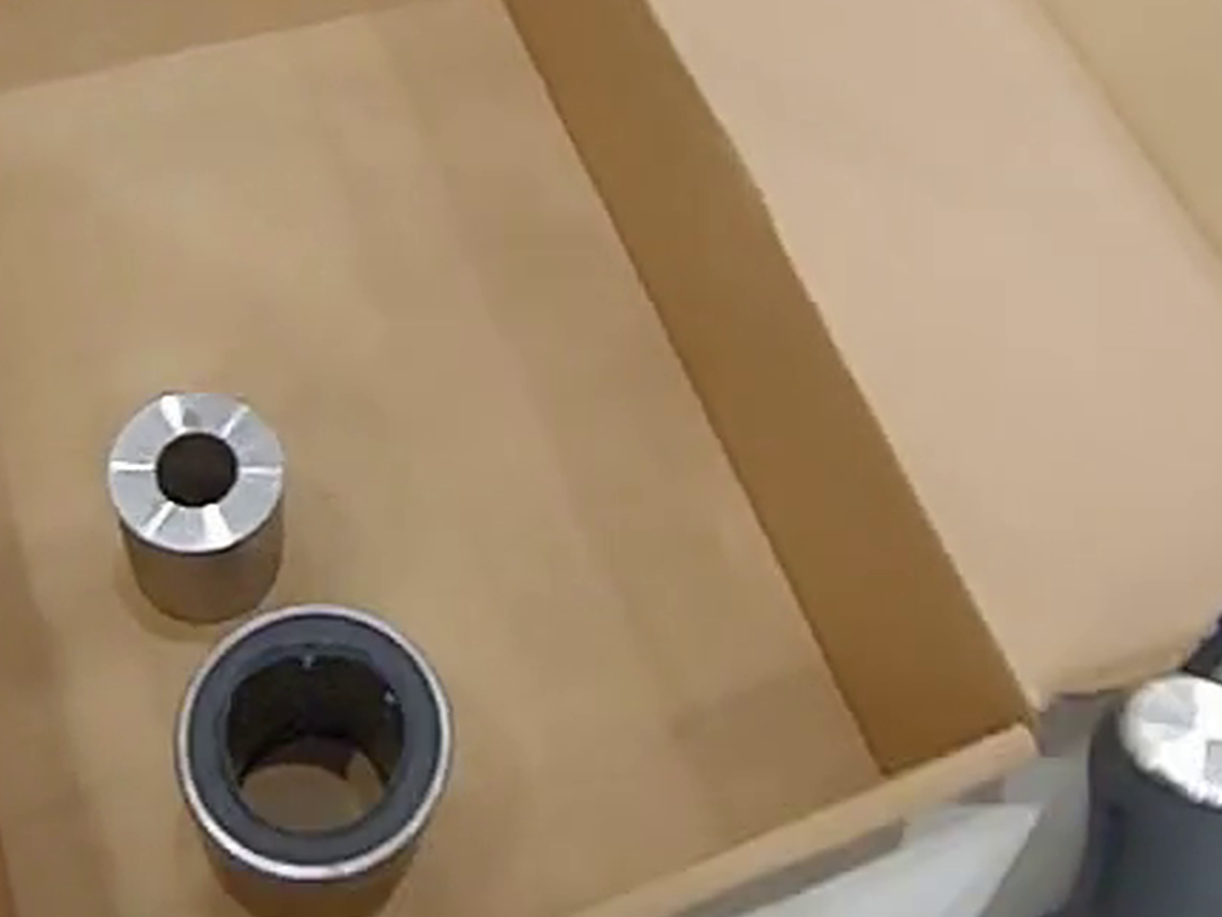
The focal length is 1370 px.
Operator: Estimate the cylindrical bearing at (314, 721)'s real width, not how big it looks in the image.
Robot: ~5.0 centimetres
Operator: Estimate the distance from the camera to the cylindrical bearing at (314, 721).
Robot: ~28.8 centimetres
